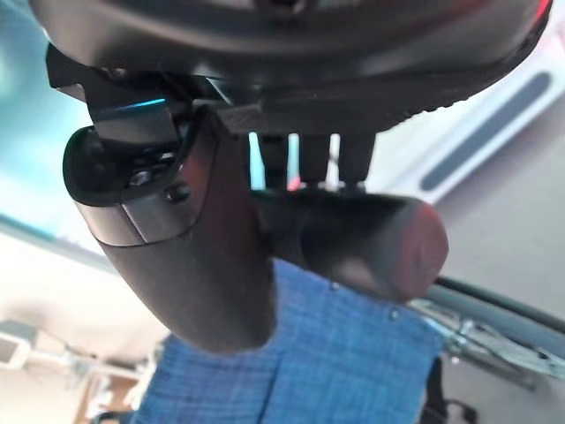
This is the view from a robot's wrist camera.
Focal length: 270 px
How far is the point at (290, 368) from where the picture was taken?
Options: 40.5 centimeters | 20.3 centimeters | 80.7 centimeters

20.3 centimeters

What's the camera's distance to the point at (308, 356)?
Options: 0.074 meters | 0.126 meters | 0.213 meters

0.213 meters

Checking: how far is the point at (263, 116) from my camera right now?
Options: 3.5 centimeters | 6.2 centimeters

6.2 centimeters

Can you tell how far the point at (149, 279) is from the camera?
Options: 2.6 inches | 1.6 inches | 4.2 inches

2.6 inches

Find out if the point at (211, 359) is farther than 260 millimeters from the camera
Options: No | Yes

No

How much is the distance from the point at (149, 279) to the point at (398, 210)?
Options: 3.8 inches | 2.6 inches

2.6 inches

